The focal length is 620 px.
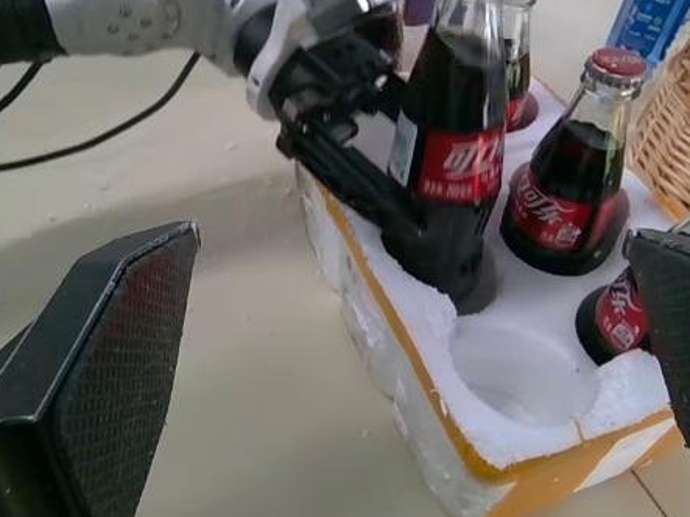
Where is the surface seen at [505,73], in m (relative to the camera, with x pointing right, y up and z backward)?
(0.071, 0.082, -0.268)

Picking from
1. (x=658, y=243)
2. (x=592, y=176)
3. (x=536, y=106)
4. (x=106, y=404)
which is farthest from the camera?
(x=536, y=106)

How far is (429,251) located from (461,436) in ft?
0.304

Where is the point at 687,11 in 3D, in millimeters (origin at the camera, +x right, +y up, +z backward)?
(313, 226, -552)

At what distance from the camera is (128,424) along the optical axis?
0.073 metres

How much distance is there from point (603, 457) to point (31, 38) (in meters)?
0.335

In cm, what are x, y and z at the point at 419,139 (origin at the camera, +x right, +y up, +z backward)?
(3.4, 5.4, -27.7)

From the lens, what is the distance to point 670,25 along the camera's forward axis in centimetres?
56.1

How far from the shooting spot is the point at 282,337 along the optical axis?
0.392 m

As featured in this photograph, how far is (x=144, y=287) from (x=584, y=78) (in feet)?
0.873

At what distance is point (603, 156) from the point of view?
30.6 centimetres

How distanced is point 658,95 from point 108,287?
0.507m

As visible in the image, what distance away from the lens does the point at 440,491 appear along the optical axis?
1.021 feet

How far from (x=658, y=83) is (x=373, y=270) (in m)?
0.327

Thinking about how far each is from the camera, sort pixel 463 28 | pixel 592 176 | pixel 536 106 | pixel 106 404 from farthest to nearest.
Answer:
pixel 536 106, pixel 592 176, pixel 463 28, pixel 106 404

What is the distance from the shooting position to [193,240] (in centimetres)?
9.8

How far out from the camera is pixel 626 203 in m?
0.345

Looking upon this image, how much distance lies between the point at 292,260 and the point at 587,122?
0.713ft

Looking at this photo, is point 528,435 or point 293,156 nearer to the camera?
point 528,435

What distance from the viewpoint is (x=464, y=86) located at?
258 millimetres

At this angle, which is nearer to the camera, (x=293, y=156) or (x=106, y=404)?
(x=106, y=404)

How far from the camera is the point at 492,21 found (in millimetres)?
254

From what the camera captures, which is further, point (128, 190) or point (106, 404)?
point (128, 190)
